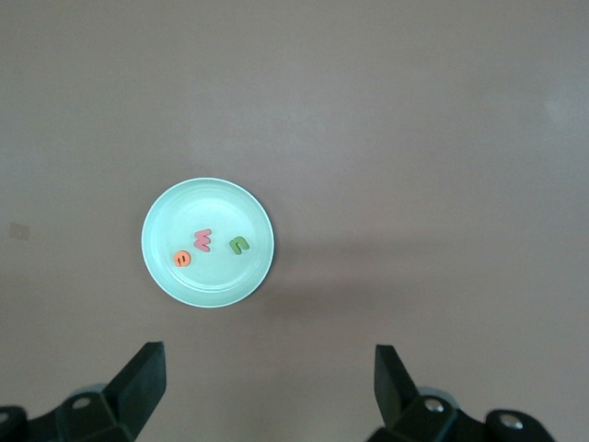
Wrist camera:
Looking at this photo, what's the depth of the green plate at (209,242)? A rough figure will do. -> about 55 cm
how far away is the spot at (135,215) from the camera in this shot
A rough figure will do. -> about 55 cm
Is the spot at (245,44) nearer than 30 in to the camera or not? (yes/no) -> yes
